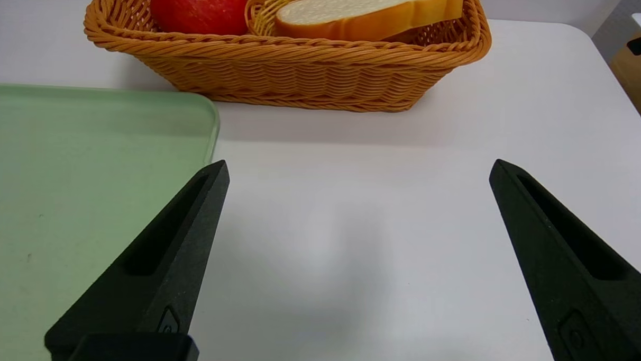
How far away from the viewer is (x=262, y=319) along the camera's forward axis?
0.711ft

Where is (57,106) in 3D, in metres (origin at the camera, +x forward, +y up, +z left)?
(0.318, 0.067, 0.239)

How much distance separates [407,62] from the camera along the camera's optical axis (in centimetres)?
24.0

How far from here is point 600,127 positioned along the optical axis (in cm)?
33.2

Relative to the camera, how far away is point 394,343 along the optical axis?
211 millimetres

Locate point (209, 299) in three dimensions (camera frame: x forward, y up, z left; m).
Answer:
(0.223, -0.078, 0.072)

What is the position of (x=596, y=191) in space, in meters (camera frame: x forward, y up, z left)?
(0.287, -0.009, -0.236)

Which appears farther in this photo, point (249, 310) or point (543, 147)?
point (543, 147)

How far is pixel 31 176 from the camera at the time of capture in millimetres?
273

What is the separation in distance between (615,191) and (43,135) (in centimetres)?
49.3

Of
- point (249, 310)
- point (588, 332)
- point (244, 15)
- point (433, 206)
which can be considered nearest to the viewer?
point (588, 332)

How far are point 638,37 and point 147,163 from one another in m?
1.289

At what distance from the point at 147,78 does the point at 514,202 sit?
1.161 feet

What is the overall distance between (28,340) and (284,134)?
0.224 meters

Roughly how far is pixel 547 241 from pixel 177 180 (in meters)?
0.257

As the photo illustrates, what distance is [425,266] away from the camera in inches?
9.51

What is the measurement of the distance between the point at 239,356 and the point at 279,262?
0.063 m

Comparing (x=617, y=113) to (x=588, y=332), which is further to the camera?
(x=617, y=113)

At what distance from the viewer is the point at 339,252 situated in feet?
0.807

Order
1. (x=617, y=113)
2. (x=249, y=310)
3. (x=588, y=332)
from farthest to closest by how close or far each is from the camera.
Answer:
(x=617, y=113) → (x=249, y=310) → (x=588, y=332)

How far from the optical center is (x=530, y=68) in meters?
0.382

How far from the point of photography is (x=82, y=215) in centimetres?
25.5

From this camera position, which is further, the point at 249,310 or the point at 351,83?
the point at 351,83
